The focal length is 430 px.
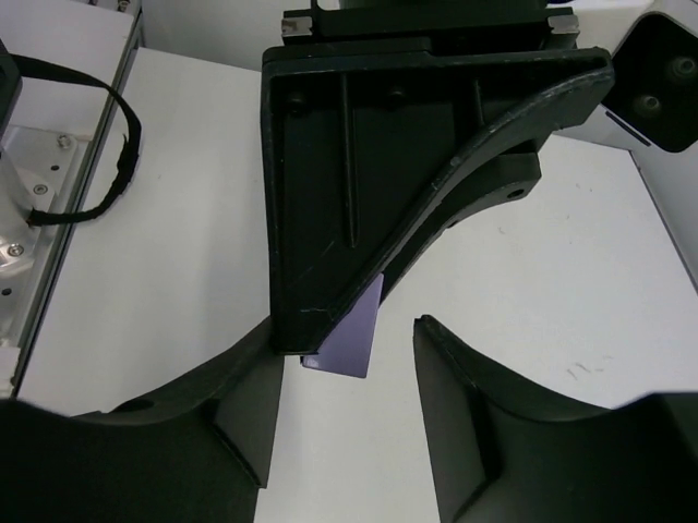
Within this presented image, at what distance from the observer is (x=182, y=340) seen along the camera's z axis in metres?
0.34

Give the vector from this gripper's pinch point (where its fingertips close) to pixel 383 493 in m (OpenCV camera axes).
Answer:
(0.023, 0.149, 0.172)

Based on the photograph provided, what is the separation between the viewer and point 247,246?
1.288 feet

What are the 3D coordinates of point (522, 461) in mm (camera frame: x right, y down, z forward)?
(24, 28, 61)

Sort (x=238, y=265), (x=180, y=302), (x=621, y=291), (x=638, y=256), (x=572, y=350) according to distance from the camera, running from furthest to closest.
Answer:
(x=638, y=256), (x=621, y=291), (x=572, y=350), (x=238, y=265), (x=180, y=302)

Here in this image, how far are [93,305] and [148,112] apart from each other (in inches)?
8.62

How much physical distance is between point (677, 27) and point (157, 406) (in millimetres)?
178

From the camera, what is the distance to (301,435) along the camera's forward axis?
32.4cm

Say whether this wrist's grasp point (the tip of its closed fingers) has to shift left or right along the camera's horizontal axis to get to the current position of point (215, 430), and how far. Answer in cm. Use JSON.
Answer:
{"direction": "left", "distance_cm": 2.4}

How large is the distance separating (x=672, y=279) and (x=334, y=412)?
0.48m

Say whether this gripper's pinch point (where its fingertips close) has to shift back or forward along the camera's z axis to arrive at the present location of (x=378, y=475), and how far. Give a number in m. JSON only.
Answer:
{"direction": "forward", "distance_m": 0.177}

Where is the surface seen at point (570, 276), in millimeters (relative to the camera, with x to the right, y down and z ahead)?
(247, 11, 493)

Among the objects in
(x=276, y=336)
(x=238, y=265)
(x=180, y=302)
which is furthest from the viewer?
(x=238, y=265)

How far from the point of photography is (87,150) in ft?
1.28

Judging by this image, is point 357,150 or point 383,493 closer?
point 357,150

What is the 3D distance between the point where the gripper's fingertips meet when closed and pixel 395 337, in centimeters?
24.7

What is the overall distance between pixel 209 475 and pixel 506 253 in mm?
451

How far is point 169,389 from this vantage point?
88mm

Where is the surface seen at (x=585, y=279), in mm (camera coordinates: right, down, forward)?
(266, 15, 497)

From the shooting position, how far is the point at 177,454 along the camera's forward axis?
0.210 feet

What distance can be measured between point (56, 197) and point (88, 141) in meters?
0.07

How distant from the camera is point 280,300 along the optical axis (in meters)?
0.12

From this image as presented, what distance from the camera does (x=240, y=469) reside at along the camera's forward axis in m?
0.10

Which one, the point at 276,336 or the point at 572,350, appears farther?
the point at 572,350

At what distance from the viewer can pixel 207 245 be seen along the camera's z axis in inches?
15.04

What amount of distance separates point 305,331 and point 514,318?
36.6 centimetres

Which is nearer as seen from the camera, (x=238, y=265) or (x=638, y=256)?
(x=238, y=265)
